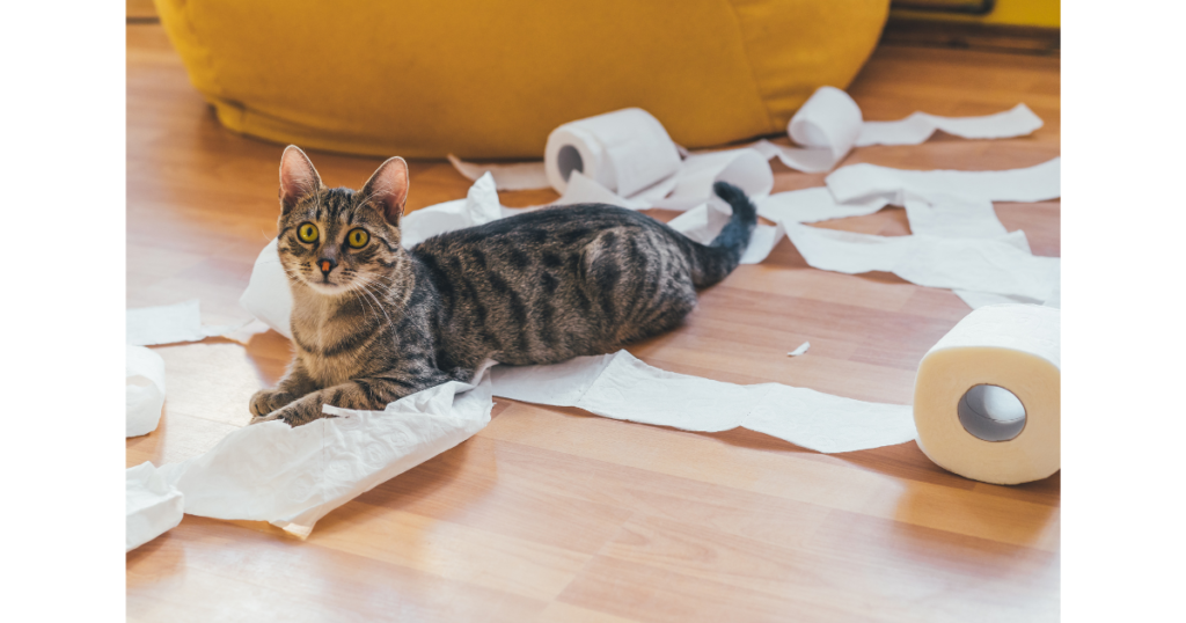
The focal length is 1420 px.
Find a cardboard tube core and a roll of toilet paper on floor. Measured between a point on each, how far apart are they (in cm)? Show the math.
Cardboard tube core: at (992, 413), depth ≈ 96.0 cm
Roll of toilet paper on floor: at (993, 395), depth ≈ 97.2 cm
Difference in the image plane ≈ 1.2 cm
Depth difference = 97.2 − 96.0 = 1.2 cm
Distance = √(difference in the image plane² + depth difference²) = √(1.2² + 1.2²) = 1.7 cm
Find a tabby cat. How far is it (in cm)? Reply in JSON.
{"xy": [467, 288], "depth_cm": 108.5}
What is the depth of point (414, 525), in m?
0.925
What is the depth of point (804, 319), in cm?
118.0
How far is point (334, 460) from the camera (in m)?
0.948
